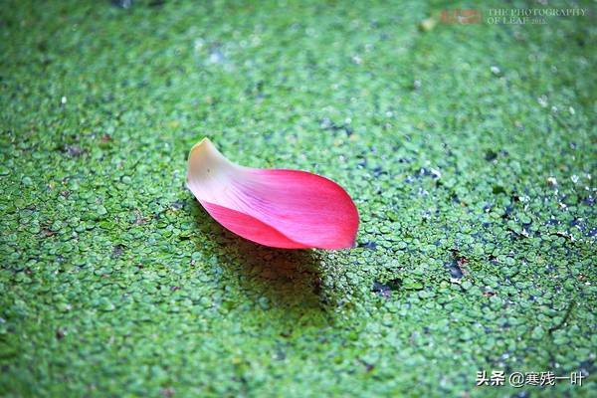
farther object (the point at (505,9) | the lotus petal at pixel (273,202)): The point at (505,9).
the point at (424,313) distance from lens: 487 mm.
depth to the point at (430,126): 582 mm.
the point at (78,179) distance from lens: 542 mm.
